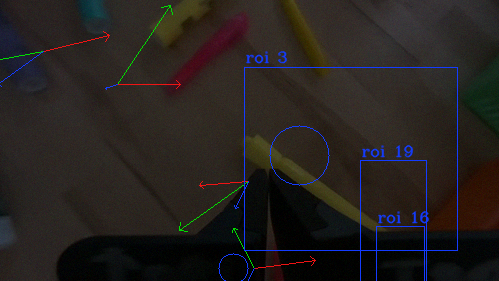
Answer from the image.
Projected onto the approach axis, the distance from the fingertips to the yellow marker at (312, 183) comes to 52 mm.
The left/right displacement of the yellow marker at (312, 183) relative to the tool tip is 32 mm right.
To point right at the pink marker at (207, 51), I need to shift 42 mm left and 50 mm up.
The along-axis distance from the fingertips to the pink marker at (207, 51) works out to 105 mm.
